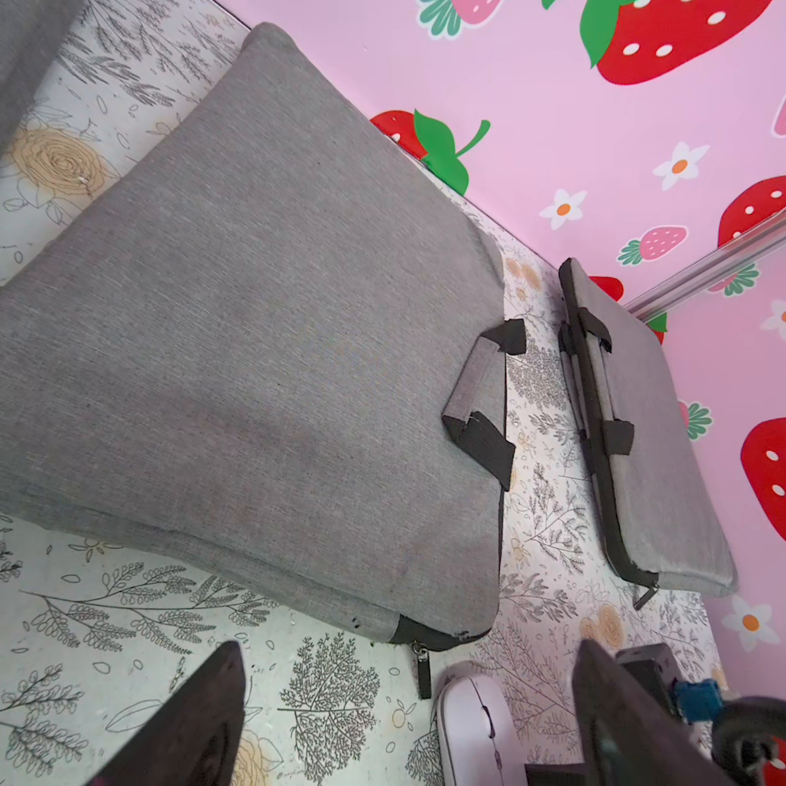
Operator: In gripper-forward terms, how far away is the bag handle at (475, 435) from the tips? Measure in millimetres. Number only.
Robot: 213
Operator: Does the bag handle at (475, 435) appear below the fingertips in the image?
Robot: no
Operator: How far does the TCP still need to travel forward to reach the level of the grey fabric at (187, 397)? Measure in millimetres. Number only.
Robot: 125
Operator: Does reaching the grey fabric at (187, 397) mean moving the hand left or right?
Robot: left
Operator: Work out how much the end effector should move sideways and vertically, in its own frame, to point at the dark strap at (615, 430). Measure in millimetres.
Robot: right: 219, then down: 150
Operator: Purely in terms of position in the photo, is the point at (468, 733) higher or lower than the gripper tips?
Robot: lower
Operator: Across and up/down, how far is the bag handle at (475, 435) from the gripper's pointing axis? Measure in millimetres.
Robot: right: 44, then down: 73
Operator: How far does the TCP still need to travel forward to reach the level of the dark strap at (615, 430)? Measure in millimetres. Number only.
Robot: 354
